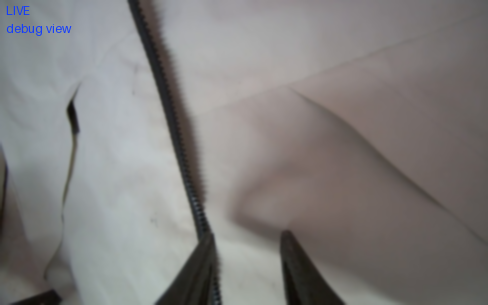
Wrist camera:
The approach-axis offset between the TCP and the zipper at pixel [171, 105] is 5.8 centimeters.
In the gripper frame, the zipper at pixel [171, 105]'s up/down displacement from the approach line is 6.1 centimeters up.
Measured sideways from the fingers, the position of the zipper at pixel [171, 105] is 5.3 centimeters left.
